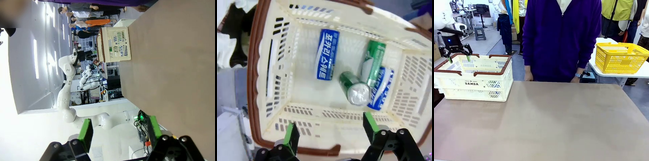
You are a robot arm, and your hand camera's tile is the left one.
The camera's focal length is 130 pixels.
the basket @ 117,45 depth from viewpoint:
0.86m
pixel 130,149 depth value:
1.30m
more distant of pixel 38,112 / pixel 168,104:
pixel 38,112
pixel 110,86 depth (from camera):
3.12m
more distant: pixel 21,156 or pixel 44,63:
pixel 44,63
range to pixel 80,57:
1.05m
